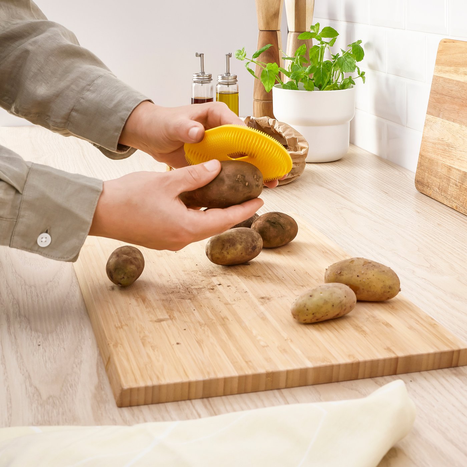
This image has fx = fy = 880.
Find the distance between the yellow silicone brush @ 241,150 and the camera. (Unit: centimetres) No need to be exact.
~93 centimetres
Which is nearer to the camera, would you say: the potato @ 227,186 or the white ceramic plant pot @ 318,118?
The potato
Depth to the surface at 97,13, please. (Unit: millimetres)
~1756 millimetres
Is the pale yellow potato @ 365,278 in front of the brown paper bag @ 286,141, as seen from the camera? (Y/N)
Y
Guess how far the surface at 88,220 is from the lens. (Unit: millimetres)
~852 millimetres
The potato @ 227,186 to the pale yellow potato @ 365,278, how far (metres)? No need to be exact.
~0.17 metres
